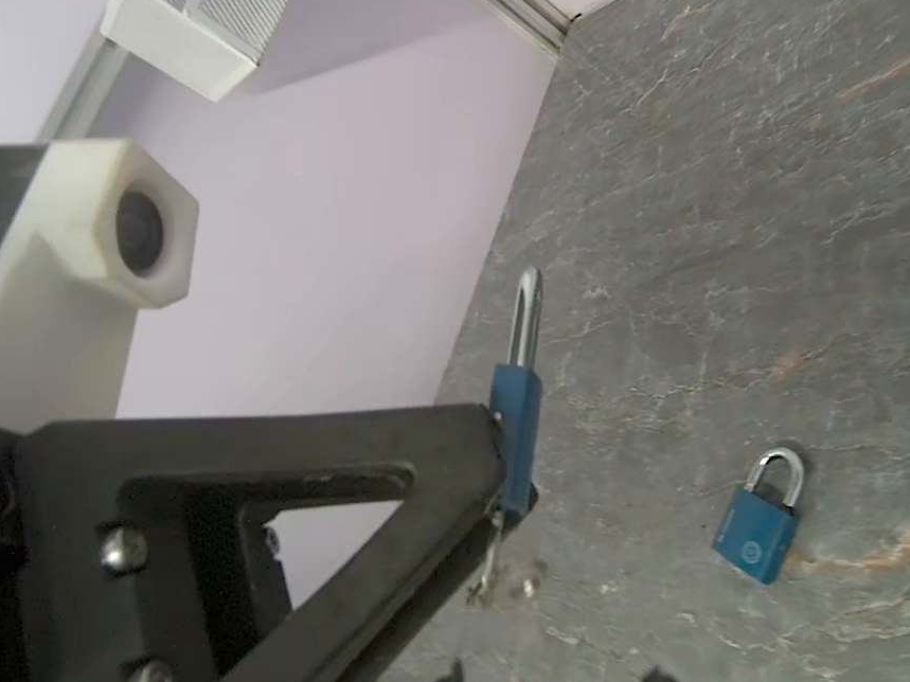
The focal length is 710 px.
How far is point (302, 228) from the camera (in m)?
0.71
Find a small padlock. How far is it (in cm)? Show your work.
Position in the image: (755, 534)
Opposite edges: (740, 569), (793, 451)
Size in pixels = √((793 - 740)² + (569 - 451)²) = 129 px
Actual size ≈ 6.4 cm
Distance from the camera = focal length × actual size / size in pixels = 710 × 6.4 / 129 = 35.2 cm
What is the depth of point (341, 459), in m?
0.13
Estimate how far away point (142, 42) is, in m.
0.58
